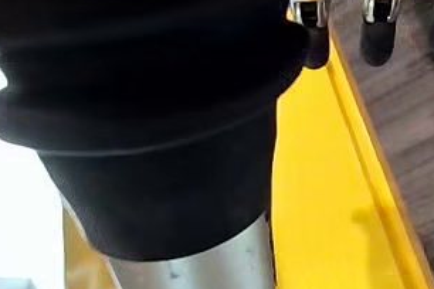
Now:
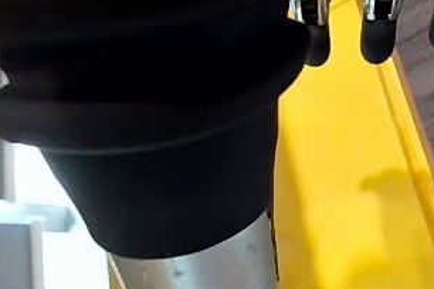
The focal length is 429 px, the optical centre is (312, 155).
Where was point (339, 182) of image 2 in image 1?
[313, 245]
